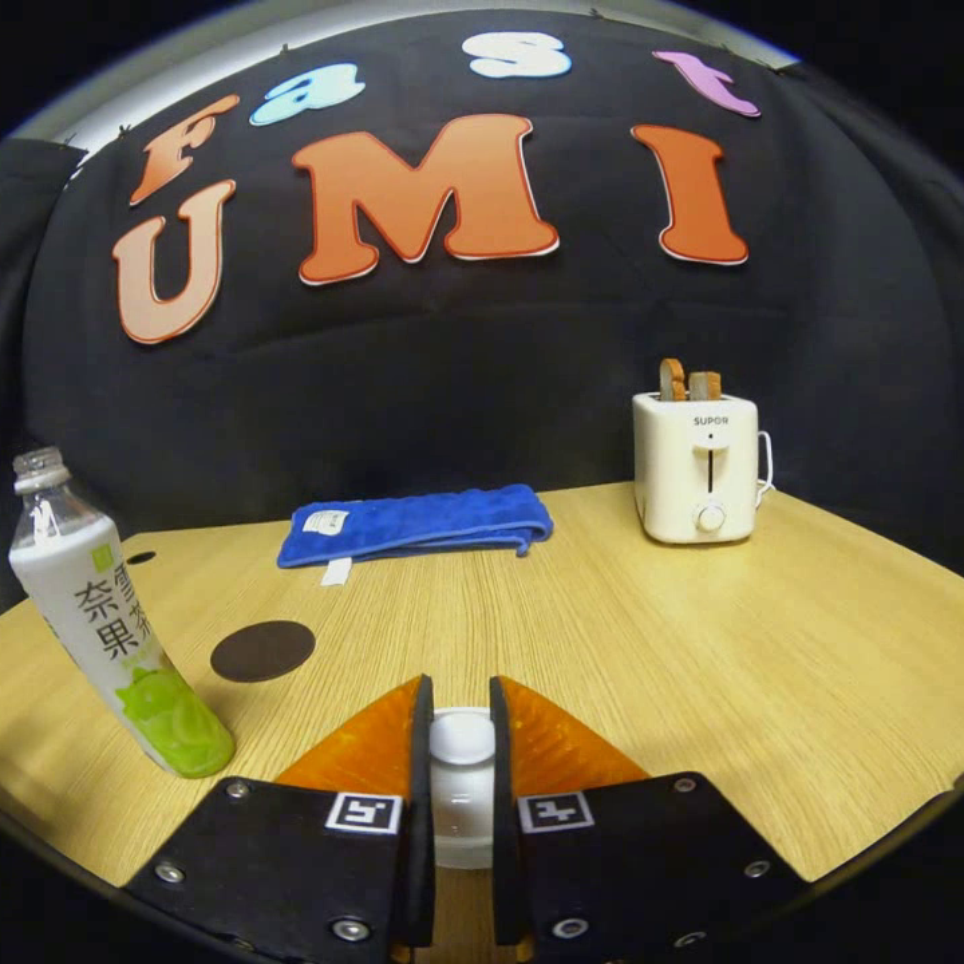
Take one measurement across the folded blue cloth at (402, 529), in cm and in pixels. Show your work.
Physical size ≈ 35.6 cm
Opposite edges: (283, 540), (550, 517)
Size in the image = sqrt((550 - 283)^2 + (540 - 517)^2) = 268 px
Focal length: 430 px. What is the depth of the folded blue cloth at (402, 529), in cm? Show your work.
Depth = focal length * physical size / size in the image = 430 * 35.6 / 268 = 57.1 cm
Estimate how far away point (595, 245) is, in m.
0.503
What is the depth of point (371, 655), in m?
0.311
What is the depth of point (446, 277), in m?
0.539
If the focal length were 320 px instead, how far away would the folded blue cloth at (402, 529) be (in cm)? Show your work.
Depth = focal length * physical size / size in the image = 320 * 35.6 / 268 = 42.5 cm
